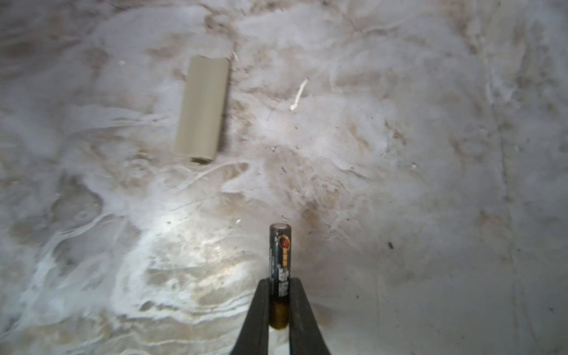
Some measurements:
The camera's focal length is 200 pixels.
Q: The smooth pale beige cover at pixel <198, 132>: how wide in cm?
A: 2.5 centimeters.
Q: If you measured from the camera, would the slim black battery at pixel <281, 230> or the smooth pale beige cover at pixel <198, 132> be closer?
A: The slim black battery.
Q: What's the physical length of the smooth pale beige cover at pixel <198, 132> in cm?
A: 5.6 centimeters.
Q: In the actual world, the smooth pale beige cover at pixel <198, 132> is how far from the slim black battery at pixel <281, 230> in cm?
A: 6.7 centimeters.
